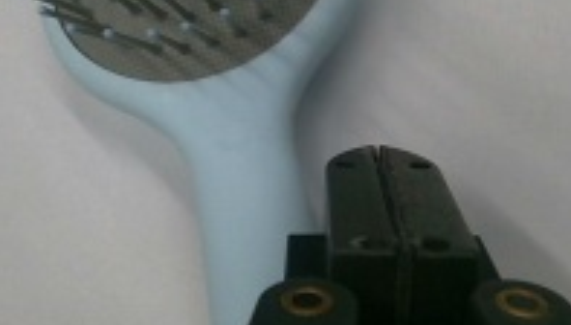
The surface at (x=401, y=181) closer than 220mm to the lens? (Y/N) Y
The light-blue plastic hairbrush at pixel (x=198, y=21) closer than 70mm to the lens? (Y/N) N
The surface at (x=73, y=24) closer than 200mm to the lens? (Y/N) Y
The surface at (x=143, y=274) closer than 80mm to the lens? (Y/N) N
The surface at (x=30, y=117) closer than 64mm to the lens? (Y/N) N
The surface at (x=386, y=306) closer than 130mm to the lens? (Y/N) Y
